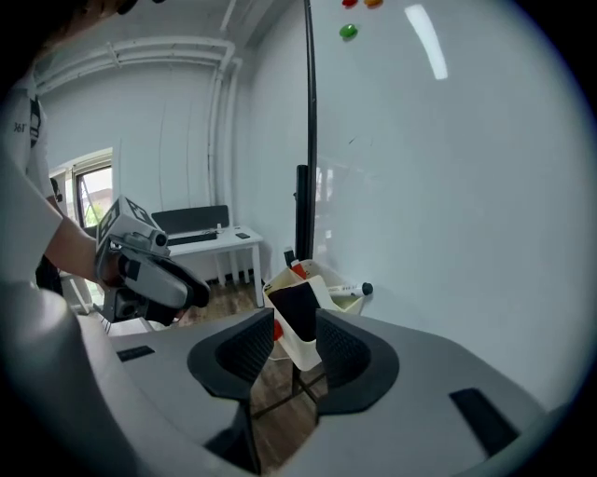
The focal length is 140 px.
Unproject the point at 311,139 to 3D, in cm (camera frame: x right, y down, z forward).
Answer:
(2.5, -16.8, 20.3)

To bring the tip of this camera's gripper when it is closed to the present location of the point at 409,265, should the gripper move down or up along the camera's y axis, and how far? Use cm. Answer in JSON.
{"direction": "up", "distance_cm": 2.7}

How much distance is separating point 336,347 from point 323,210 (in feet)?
0.600

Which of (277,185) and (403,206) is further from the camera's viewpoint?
(277,185)

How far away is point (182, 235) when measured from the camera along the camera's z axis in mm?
1208

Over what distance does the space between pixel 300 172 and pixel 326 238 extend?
0.120 meters

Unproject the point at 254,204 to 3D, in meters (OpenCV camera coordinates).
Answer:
(-0.456, -0.393, 1.473)

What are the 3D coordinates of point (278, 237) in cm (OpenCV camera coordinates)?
(-14.4, -2.8, 114.5)

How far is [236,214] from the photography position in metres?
1.582

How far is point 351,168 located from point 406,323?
20.1 cm

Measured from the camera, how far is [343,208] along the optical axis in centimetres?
18.2

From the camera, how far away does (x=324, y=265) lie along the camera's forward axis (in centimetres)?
23.4

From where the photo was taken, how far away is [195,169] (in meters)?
1.211

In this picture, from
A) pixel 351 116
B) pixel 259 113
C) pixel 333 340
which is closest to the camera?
pixel 333 340

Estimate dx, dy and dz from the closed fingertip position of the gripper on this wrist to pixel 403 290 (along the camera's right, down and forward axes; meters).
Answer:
(0.125, 0.002, 0.021)

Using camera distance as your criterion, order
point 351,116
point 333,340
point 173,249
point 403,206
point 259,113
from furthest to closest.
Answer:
point 259,113, point 173,249, point 351,116, point 403,206, point 333,340

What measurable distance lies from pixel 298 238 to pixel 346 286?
0.408 ft

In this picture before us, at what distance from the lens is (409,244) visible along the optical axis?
0.118 meters

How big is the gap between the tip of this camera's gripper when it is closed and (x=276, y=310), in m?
0.080

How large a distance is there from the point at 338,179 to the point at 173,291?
229 mm

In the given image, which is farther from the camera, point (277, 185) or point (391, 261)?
point (277, 185)

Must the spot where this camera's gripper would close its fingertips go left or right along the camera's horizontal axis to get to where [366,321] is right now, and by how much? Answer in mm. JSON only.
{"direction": "right", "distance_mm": 53}

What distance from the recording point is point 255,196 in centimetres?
141.8

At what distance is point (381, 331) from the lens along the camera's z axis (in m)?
0.064

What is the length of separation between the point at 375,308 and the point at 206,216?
1608 mm

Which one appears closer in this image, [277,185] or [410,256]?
[410,256]

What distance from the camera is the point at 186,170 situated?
1168 millimetres
